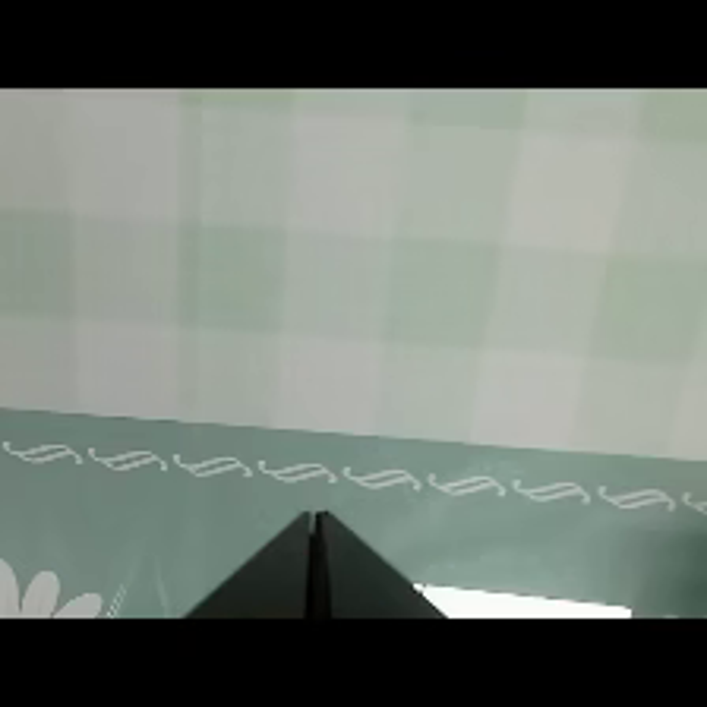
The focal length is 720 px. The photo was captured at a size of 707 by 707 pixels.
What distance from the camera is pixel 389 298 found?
0.291m

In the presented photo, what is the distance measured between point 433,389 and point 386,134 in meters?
0.104

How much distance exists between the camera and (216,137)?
27.0cm

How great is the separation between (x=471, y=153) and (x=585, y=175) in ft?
0.144

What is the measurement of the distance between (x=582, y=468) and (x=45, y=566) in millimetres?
247

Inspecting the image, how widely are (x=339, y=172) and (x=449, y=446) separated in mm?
125

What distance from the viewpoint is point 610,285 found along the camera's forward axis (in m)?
0.289

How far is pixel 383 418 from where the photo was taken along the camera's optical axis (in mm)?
309

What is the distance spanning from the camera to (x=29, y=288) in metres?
0.292

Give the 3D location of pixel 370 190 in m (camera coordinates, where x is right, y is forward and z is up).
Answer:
(0.024, 0.276, 0.077)

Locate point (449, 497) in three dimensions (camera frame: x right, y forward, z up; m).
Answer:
(0.064, 0.323, -0.047)

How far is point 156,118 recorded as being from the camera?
0.879 feet

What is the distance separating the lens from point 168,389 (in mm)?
304

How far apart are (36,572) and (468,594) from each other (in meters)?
0.202

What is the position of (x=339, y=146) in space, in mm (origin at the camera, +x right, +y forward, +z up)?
(12, 271, 92)

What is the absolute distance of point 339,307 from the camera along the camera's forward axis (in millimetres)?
292

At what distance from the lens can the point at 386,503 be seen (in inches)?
12.81

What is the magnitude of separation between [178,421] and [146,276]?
64mm
